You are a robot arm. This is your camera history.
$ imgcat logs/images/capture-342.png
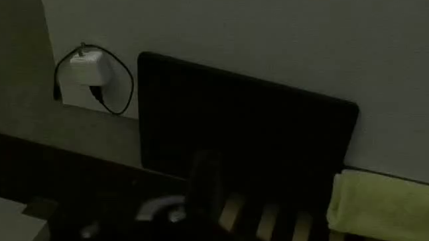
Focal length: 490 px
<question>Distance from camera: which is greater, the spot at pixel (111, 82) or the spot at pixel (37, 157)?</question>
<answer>the spot at pixel (37, 157)</answer>
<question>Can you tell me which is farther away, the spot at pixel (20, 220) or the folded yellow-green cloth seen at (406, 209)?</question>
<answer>the spot at pixel (20, 220)</answer>
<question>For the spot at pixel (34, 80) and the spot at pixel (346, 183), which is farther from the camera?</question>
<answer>the spot at pixel (34, 80)</answer>
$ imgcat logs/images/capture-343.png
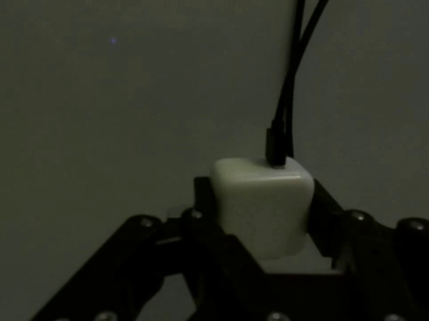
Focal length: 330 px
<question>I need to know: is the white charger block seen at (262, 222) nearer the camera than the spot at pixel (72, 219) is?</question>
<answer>yep</answer>
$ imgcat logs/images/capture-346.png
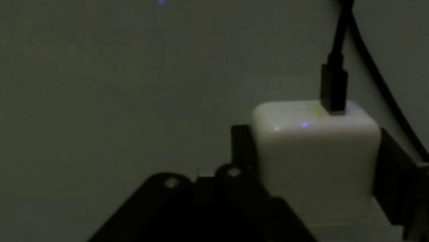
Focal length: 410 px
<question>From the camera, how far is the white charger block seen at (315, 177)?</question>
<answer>about 15.1 cm</answer>
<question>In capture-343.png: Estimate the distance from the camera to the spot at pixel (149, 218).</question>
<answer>about 11.8 cm</answer>
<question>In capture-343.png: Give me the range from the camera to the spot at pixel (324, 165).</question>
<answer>about 20.9 cm</answer>
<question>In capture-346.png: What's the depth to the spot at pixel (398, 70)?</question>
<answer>about 18.3 cm</answer>
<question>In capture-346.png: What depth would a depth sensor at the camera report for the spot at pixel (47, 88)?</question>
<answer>about 18.5 cm</answer>
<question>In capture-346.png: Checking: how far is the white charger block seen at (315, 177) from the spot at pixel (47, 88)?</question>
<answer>about 12.2 cm</answer>
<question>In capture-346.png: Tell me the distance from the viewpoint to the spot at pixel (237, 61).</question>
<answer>about 18.2 cm</answer>
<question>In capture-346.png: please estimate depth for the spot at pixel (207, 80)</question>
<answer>about 18.5 cm</answer>
